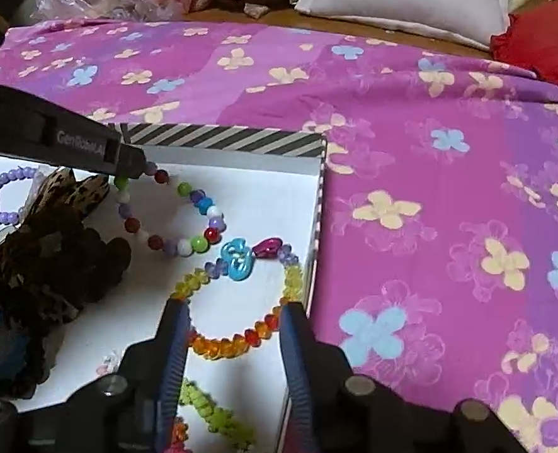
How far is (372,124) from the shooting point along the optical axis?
0.32 m

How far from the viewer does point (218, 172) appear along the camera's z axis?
275 mm

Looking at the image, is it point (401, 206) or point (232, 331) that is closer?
point (232, 331)

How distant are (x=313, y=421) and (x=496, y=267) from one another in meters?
0.19

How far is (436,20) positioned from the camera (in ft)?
1.88

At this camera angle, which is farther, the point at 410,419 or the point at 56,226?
the point at 56,226

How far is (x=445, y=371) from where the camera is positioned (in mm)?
173

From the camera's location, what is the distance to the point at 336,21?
2.118 feet

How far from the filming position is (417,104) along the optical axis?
0.34 m

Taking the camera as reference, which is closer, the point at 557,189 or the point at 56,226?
the point at 56,226

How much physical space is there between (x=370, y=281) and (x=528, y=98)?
331mm

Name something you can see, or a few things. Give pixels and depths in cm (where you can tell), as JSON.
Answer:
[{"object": "shallow white tray", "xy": [313, 217]}, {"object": "magenta cotton cover", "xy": [531, 236], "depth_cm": 23.1}, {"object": "chunky neon bead strand", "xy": [213, 418]}]

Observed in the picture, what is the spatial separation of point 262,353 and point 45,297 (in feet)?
0.41

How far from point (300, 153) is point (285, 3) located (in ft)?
1.94

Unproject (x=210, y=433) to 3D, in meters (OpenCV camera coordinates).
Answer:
(-0.028, 0.093, 0.153)

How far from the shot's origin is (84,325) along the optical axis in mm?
190

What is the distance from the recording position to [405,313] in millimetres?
198

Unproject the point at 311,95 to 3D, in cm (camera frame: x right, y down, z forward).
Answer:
(3.0, -11.3, 32.1)
